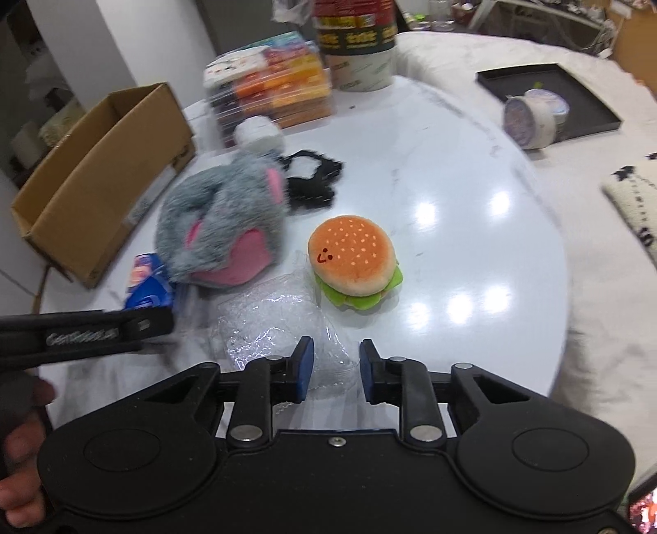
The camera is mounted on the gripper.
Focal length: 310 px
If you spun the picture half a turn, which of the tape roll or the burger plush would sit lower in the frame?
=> the tape roll
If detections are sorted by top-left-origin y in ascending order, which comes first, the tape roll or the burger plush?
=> the tape roll
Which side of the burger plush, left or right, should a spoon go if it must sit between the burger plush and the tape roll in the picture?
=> right
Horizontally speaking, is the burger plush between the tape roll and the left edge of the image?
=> yes
